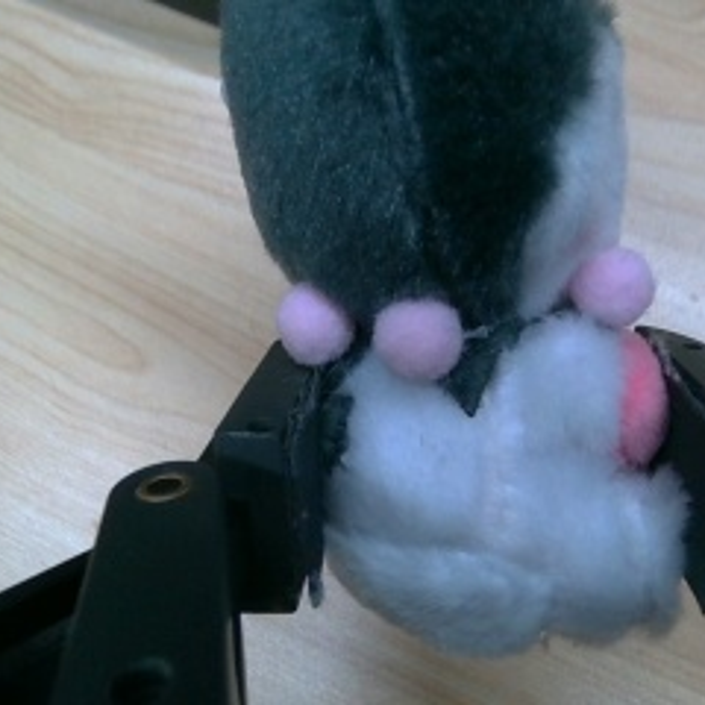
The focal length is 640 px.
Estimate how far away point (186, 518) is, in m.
0.064
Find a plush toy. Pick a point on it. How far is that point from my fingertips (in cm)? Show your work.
Where the fingertips would meet: pixel (484, 389), depth: about 11.2 cm
Plush toy: pixel (427, 113), depth: about 6.5 cm
Forward = object depth - fingertip depth = 6.5 - 11.2 = -4.7 cm
Right of the fingertips: about -0.9 cm
Down from the fingertips: about -3.1 cm
Distance = sqrt(forward^2 + right^2 + down^2) = sqrt((-4.7)^2 + (-0.9)^2 + (-3.1)^2) = 5.7 cm
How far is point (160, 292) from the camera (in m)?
0.167
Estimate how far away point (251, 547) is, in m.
0.074
